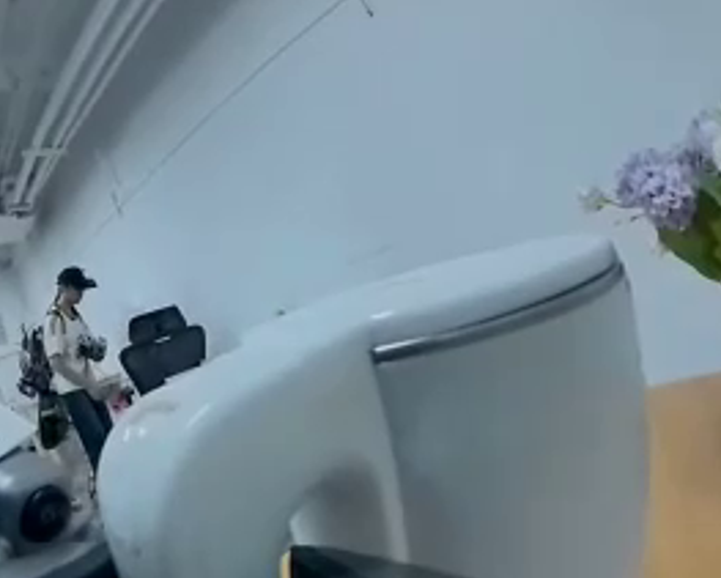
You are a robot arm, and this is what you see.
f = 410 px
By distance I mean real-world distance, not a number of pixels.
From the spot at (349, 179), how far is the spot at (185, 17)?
about 1.403 meters
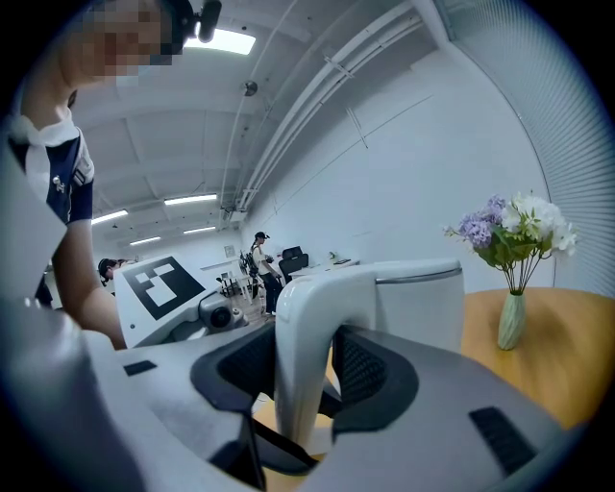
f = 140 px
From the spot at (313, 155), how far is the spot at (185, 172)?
about 2.760 meters
